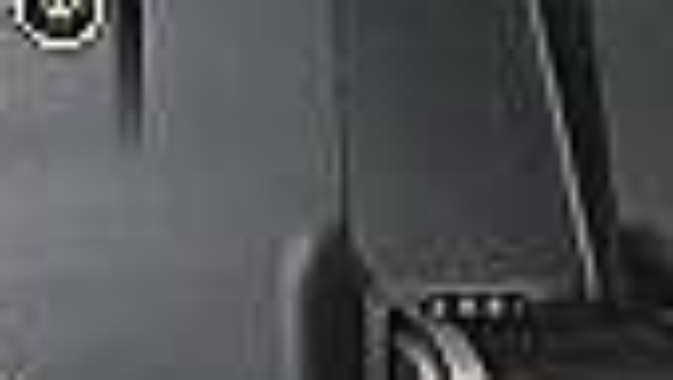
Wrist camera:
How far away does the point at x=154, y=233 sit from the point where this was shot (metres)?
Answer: About 0.404 metres
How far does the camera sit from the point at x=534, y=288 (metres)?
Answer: About 0.518 metres
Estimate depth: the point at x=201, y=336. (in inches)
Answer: About 15.7 inches
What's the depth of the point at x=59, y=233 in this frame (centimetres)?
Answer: About 38.6 centimetres
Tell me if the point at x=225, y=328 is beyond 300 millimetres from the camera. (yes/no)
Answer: Yes
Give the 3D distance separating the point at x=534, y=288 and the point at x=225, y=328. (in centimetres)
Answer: About 22.6 centimetres
